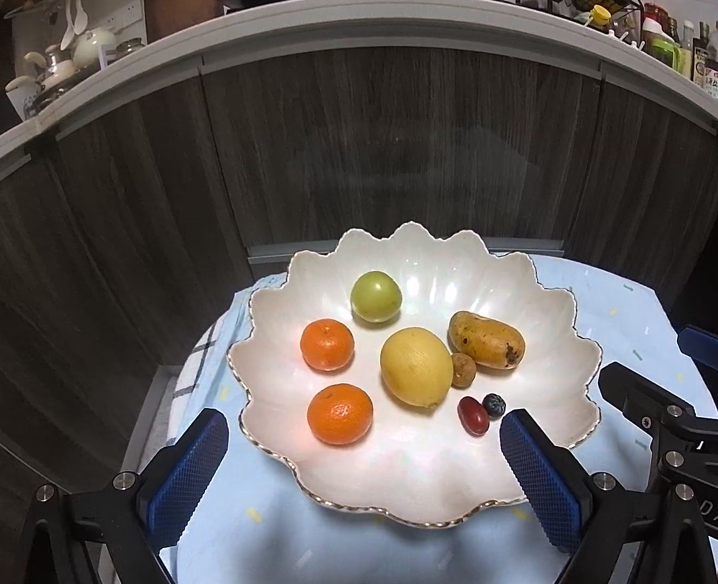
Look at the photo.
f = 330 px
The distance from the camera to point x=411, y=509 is 158 mm.
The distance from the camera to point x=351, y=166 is 464 mm.
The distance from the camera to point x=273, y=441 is 189 mm.
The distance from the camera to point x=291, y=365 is 272 mm.
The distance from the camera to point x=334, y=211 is 515 mm.
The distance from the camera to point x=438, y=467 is 210 mm.
